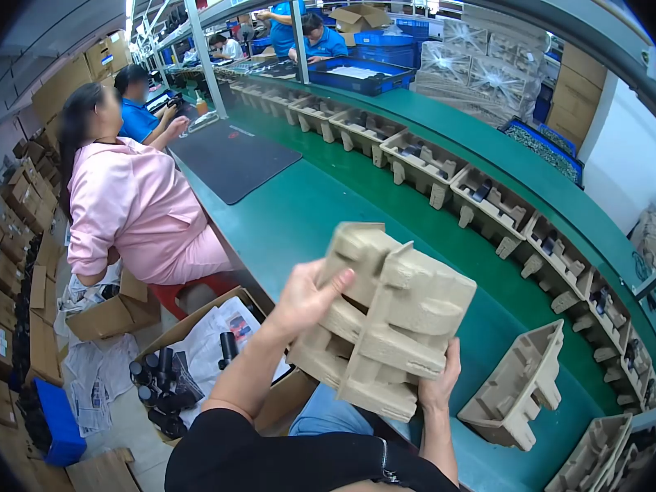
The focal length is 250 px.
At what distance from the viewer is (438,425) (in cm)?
27.2

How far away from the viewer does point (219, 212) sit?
0.70 metres

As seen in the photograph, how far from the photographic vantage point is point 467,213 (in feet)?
1.79

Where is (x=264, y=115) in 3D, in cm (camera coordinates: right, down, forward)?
(-30.9, -64.3, 109.5)

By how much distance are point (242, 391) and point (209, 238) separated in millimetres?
663

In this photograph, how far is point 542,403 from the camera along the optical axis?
9.17 inches

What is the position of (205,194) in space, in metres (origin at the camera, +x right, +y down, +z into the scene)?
(-0.404, -0.170, 0.752)

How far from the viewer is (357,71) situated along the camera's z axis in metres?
1.29

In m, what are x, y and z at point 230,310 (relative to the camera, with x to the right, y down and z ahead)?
(-0.367, 0.241, 0.880)

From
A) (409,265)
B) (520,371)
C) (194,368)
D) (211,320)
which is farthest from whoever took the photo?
(211,320)

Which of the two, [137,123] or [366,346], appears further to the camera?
[137,123]

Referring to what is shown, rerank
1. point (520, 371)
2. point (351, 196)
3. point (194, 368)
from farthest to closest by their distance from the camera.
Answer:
point (194, 368) → point (351, 196) → point (520, 371)

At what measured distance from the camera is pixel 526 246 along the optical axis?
448 mm

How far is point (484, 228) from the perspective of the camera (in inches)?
21.72

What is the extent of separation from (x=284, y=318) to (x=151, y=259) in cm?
68.8

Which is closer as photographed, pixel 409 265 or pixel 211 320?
pixel 409 265

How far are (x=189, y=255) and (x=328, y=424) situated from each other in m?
0.69

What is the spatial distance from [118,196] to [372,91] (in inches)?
43.98

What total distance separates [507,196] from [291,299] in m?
0.61

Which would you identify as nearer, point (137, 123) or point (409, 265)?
point (409, 265)

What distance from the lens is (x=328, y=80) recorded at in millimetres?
1232

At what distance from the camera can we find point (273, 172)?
30.19 inches

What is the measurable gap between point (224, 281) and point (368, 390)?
992 millimetres
